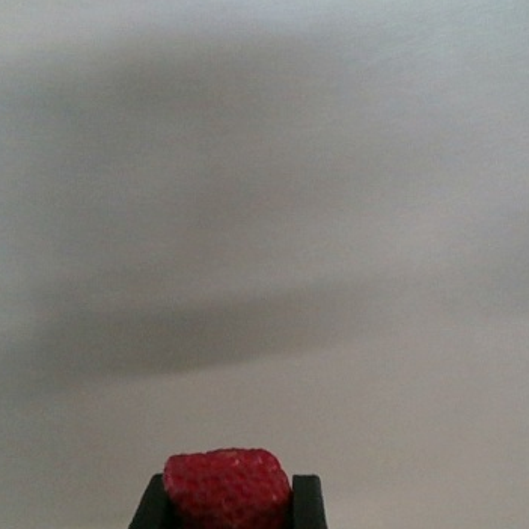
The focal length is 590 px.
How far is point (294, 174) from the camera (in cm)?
24.7
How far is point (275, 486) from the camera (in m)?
0.148
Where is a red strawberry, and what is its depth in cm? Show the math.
Position in the image: (229, 495)
Opposite edges: (179, 520), (290, 505)
Span in pixels = √((290 - 179)² + (520 - 505)²) = 112 px
Real span ≈ 2.8 cm
Depth = focal length · real span / span in pixels = 590 · 2.8 / 112 = 14.8 cm
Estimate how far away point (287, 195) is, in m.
0.251
